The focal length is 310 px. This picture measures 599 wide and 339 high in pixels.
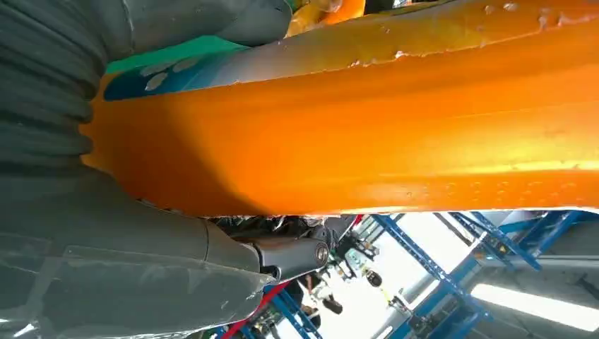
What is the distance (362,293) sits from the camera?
4212mm

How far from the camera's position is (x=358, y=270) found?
4102mm
